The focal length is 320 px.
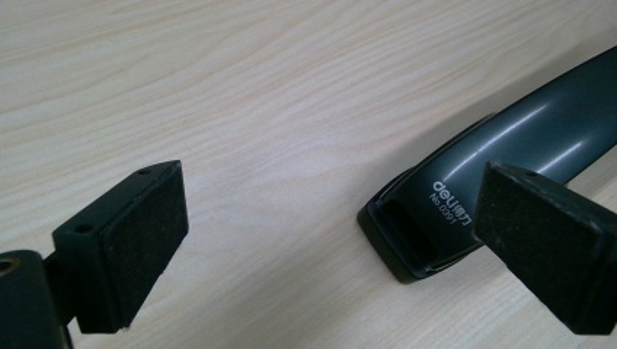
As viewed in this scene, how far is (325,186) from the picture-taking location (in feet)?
0.592

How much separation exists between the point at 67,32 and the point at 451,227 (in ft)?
0.855

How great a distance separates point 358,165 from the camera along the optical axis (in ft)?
0.617

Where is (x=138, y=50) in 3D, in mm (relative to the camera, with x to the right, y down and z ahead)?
(-112, -82, 207)

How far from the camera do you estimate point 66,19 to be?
0.212m

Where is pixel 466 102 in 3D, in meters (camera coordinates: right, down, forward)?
(0.109, -0.050, 0.217)

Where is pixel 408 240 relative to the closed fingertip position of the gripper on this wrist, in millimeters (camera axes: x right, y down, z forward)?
(38, 30, 41)

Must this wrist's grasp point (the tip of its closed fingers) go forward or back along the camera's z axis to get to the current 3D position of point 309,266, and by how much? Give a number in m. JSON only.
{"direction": "forward", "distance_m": 0.049}

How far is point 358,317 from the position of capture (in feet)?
0.503

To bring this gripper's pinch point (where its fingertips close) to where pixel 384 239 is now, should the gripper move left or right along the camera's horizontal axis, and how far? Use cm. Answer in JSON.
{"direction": "right", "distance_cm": 2.8}

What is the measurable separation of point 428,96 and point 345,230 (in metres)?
0.113

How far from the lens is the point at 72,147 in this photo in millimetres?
174

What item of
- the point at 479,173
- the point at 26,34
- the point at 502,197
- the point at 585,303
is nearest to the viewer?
the point at 585,303

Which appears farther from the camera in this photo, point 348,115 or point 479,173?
point 348,115

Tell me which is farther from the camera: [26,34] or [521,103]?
[26,34]

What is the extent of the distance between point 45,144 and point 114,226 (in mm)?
157

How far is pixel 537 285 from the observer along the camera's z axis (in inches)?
3.03

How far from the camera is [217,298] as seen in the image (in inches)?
5.92

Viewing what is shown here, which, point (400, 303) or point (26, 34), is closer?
point (400, 303)

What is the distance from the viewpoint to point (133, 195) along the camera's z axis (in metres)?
0.072

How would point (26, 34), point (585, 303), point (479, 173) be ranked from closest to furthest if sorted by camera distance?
1. point (585, 303)
2. point (479, 173)
3. point (26, 34)

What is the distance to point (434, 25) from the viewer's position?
0.810 ft

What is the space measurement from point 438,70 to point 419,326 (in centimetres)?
17.1

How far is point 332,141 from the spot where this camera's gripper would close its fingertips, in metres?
0.084

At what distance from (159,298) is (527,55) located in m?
0.300

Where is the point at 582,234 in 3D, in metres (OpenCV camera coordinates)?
(0.057, 0.012, 0.065)

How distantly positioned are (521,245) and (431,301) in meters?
0.092
